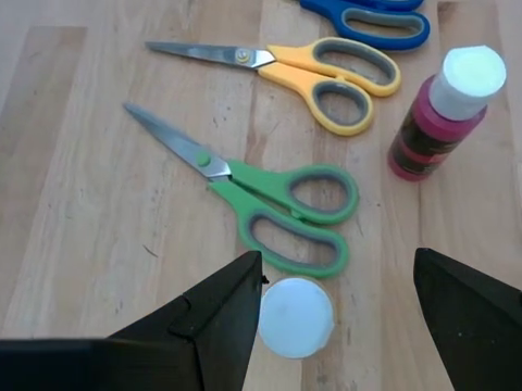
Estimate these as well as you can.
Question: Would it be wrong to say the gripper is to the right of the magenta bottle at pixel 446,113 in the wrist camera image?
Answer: yes

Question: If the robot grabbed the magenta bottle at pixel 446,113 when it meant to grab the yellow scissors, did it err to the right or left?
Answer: right

